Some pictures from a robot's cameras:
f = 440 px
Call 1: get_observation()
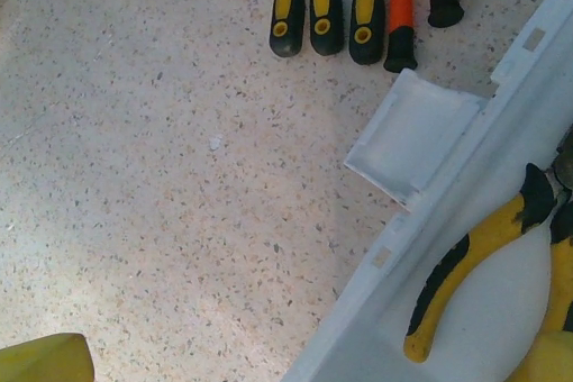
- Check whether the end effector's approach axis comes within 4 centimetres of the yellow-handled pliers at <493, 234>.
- no
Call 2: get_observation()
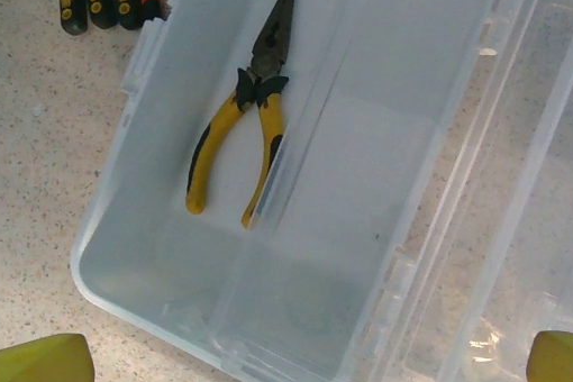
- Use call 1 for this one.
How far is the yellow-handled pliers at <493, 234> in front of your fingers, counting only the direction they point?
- 8.7 centimetres
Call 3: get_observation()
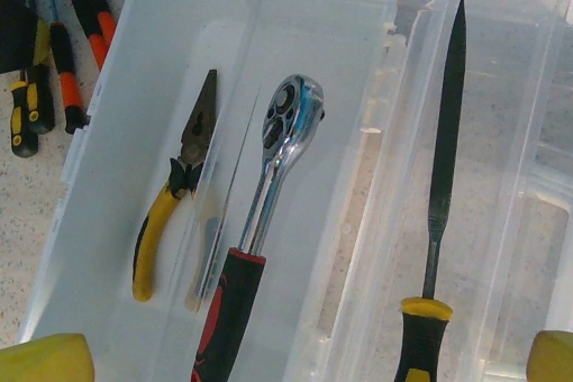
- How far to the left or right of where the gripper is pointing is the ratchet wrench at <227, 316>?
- left: 3.4 centimetres
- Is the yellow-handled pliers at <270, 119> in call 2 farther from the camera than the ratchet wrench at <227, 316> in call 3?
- yes
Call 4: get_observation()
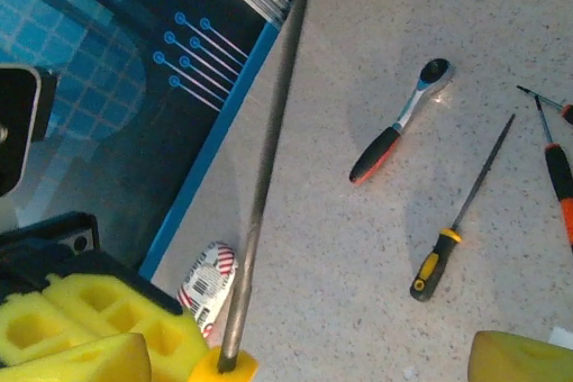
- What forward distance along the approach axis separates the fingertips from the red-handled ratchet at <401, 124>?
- 35.4 centimetres
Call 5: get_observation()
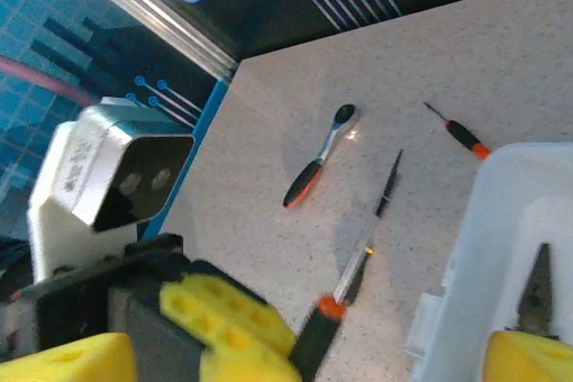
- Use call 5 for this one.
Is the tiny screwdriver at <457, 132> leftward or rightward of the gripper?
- right
